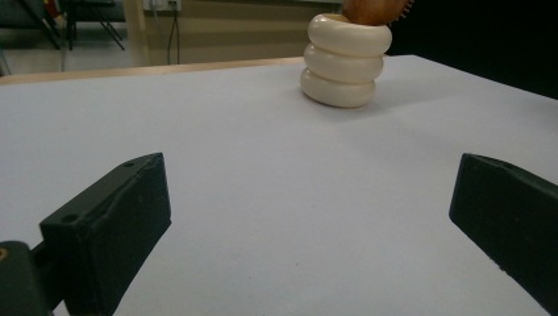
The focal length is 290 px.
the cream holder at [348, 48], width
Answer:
97 millimetres
